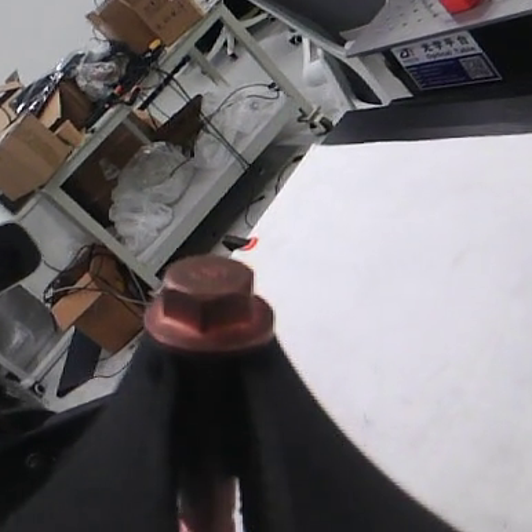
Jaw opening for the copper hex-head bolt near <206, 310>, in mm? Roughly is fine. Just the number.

17

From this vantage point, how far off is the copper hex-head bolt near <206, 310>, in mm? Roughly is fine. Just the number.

94

